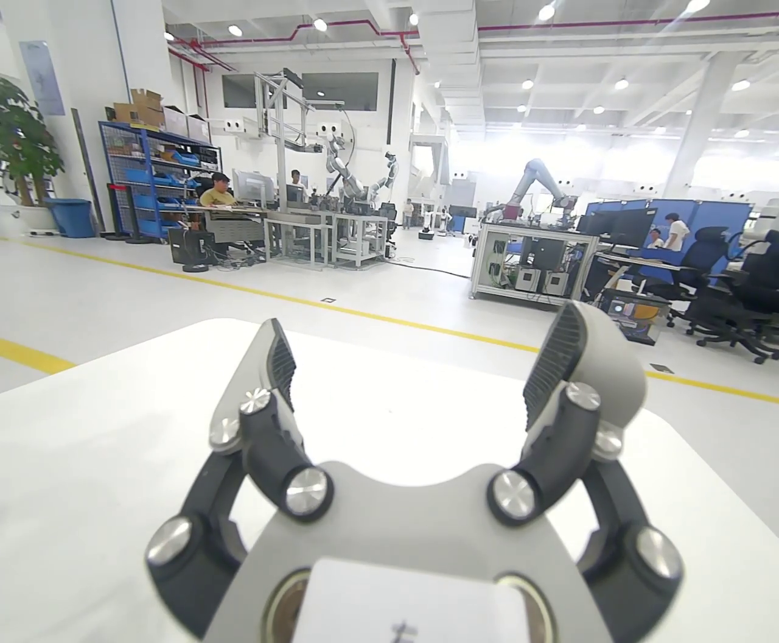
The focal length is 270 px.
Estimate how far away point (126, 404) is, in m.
0.393
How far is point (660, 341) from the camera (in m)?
2.743
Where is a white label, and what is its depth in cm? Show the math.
Pixel: (353, 601)
Endpoints: (303, 600), (523, 600)
Apparent span = 523 - 303 = 220 px
True span ~ 3.6 cm
Depth = focal length * true span / apparent span = 270 * 3.6 / 220 = 4.4 cm
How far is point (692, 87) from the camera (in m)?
4.648
